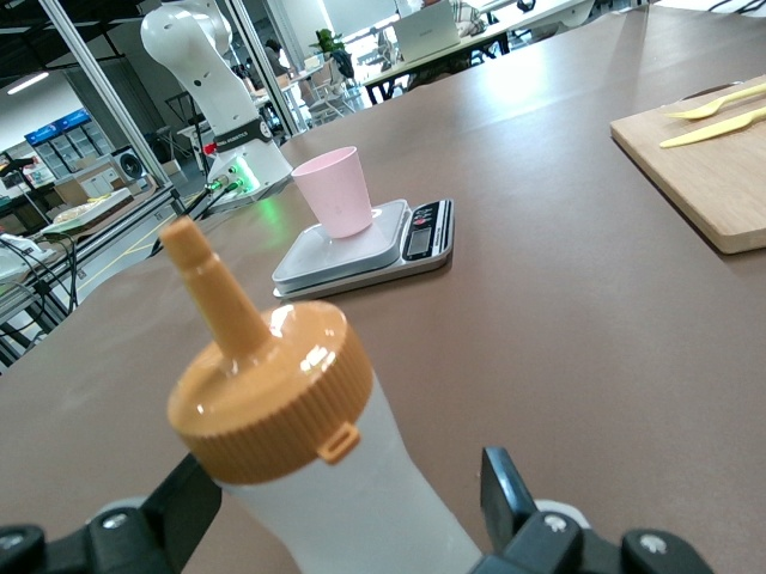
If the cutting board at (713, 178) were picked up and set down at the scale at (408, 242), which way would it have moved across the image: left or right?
left

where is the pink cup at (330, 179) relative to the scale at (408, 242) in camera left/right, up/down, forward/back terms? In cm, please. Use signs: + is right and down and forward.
(-8.1, -6.3, -1.6)

